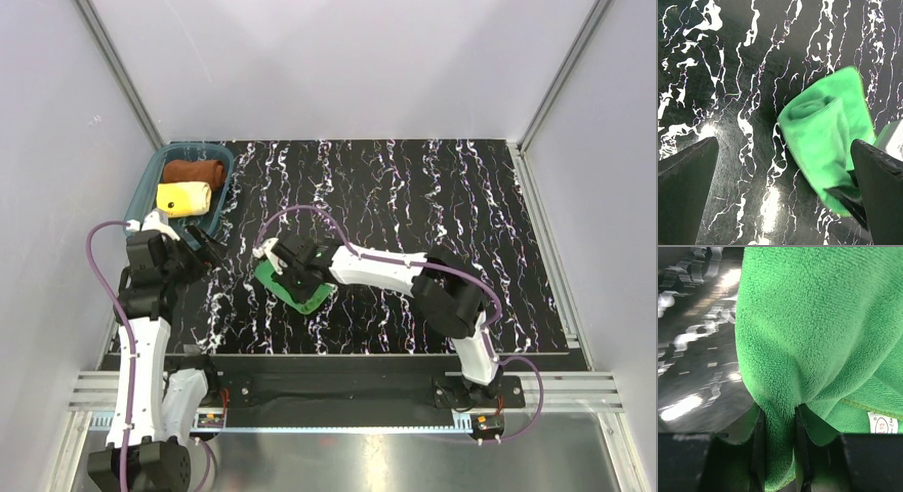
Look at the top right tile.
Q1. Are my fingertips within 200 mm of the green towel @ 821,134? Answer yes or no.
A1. yes

